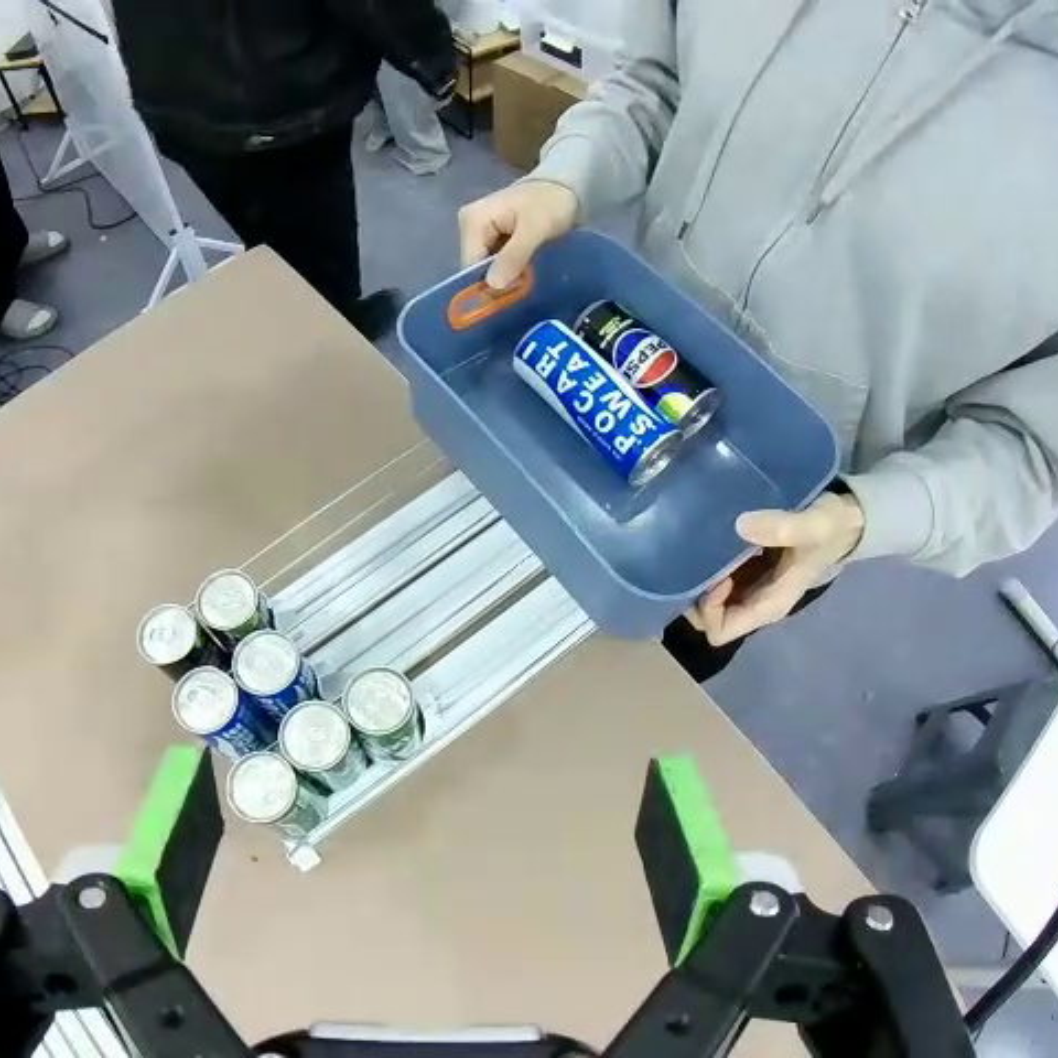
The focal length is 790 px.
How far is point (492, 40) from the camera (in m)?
2.018
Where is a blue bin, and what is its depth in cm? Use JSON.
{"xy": [633, 552], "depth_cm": 54.6}
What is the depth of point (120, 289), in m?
2.126
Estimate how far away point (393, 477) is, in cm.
80.9
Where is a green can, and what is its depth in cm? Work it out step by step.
Position in the image: (380, 699)
Endpoints: (356, 730), (415, 701)
Size in the image = √((415 − 356)² + (730 − 701)²) = 66 px
Actual size ≈ 4.8 cm
Distance = focal length × actual size / size in the image = 790 × 4.8 / 66 = 57.5 cm
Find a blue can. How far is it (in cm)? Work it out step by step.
Position in the image: (272, 671)
Endpoints: (247, 693), (299, 652)
Size in the image = √((299 − 247)² + (693 − 652)²) = 66 px
Actual size ≈ 5.0 cm
Distance = focal length × actual size / size in the image = 790 × 5.0 / 66 = 59.8 cm
